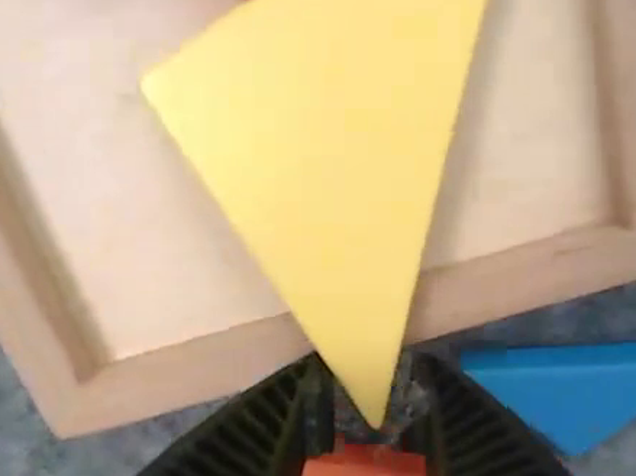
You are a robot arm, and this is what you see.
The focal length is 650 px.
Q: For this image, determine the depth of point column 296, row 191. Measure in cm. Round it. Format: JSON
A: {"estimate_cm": 11}
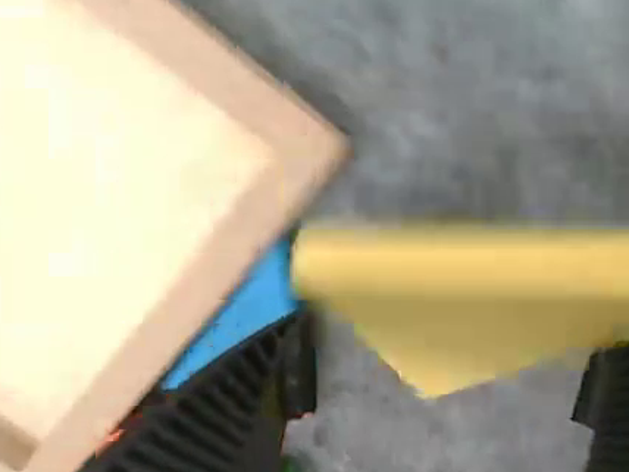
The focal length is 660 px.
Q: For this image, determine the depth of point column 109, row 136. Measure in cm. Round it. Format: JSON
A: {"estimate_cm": 14}
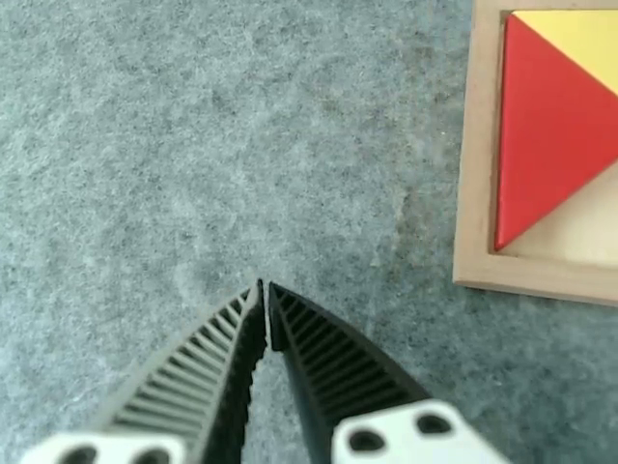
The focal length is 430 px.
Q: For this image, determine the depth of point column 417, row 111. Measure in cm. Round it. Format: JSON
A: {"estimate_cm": 18}
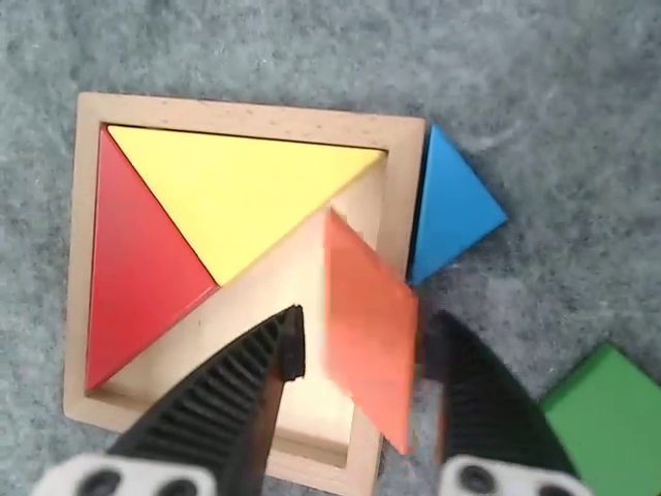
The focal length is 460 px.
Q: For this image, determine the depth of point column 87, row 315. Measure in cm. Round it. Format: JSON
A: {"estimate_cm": 18}
